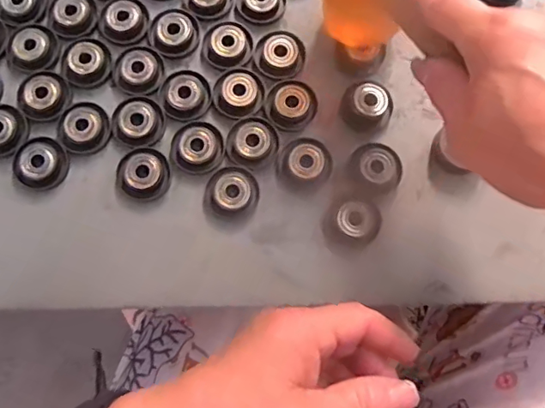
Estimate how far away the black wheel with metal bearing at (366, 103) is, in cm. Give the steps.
Edges: (340, 106), (393, 106)
Physical size ≈ 3.3 cm
Size in pixels = 393 − 340 = 53 px
Focal length ≈ 500 px
Distance from the camera = focal length × physical size / size in pixels = 500 × 3.3 / 53 = 31.1 cm
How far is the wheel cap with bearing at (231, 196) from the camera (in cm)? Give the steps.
Edges: (205, 194), (259, 194)
Physical size ≈ 3.2 cm
Size in pixels = 259 − 205 = 54 px
Distance from the camera = focal length × physical size / size in pixels = 500 × 3.2 / 54 = 29.6 cm
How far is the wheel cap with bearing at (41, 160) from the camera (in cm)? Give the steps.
Edges: (13, 163), (69, 163)
Physical size ≈ 3.4 cm
Size in pixels = 69 − 13 = 56 px
Distance from the camera = focal length × physical size / size in pixels = 500 × 3.4 / 56 = 30.4 cm
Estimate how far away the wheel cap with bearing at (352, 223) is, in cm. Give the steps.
Edges: (323, 223), (382, 223)
Physical size ≈ 3.5 cm
Size in pixels = 382 − 323 = 59 px
Distance from the camera = focal length × physical size / size in pixels = 500 × 3.5 / 59 = 29.7 cm
